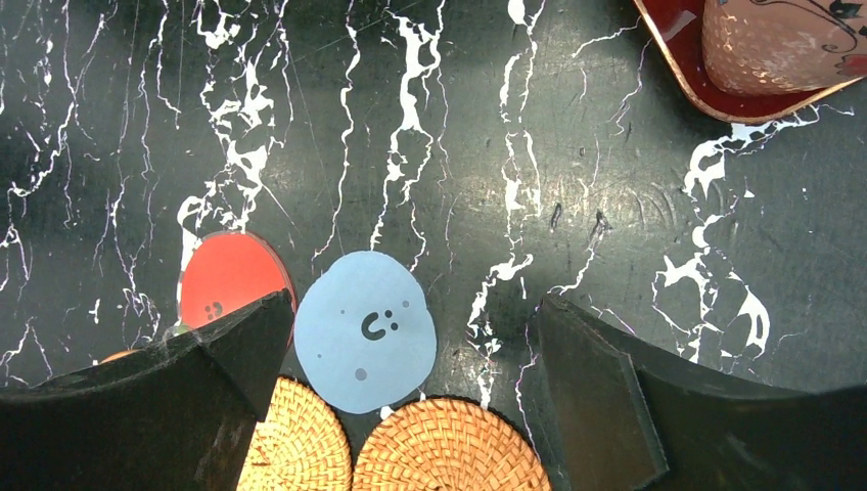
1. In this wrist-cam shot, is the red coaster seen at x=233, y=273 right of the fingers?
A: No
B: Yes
A
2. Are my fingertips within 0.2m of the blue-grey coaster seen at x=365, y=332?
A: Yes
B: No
A
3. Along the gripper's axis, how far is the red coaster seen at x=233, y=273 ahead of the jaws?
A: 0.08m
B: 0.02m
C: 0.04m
A
